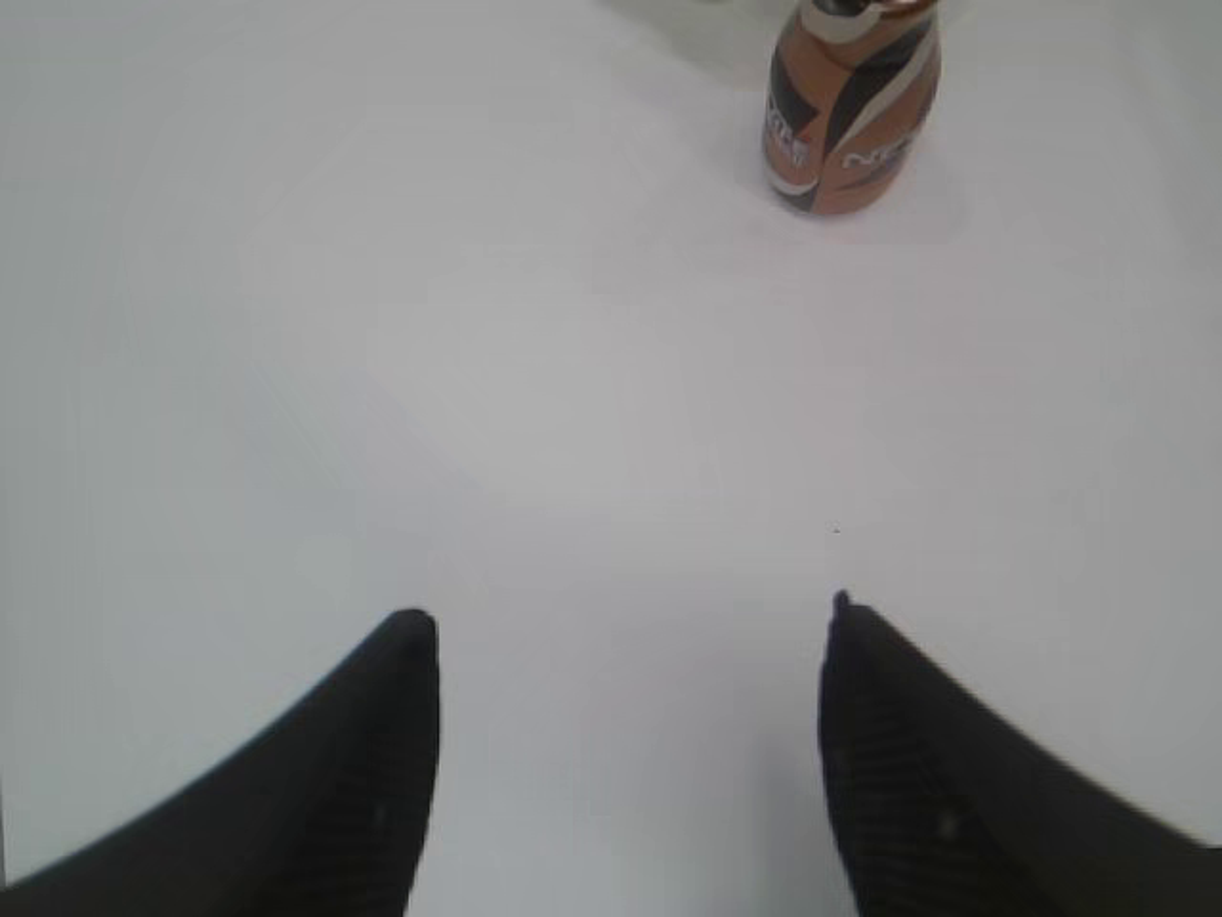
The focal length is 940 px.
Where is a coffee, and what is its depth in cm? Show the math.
Location: (854, 106)
Endpoints: (766, 108), (930, 108)
Span in pixels = 930 - 766 = 164 px
True span ~ 5.6 cm
Depth = focal length * true span / span in pixels = 940 * 5.6 / 164 = 32.1 cm
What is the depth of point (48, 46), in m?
0.44
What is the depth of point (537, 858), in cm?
37.3
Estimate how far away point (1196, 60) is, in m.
0.39
